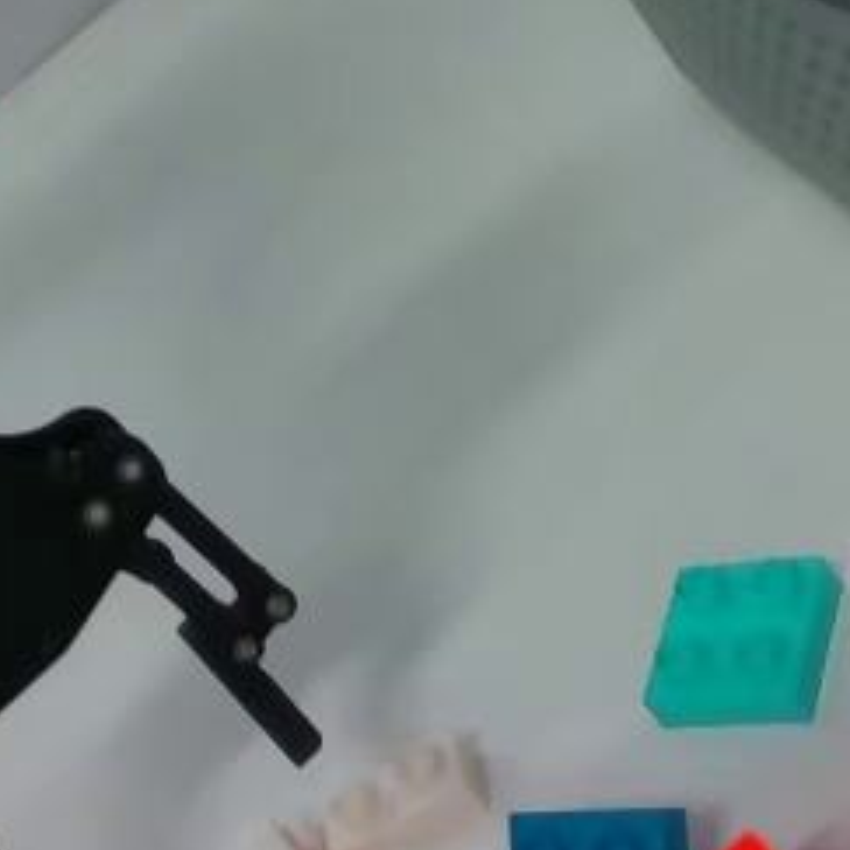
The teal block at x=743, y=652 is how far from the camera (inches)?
About 15.2 inches.

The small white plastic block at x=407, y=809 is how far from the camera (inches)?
About 16.3 inches.

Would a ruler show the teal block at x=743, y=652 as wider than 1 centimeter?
Yep.

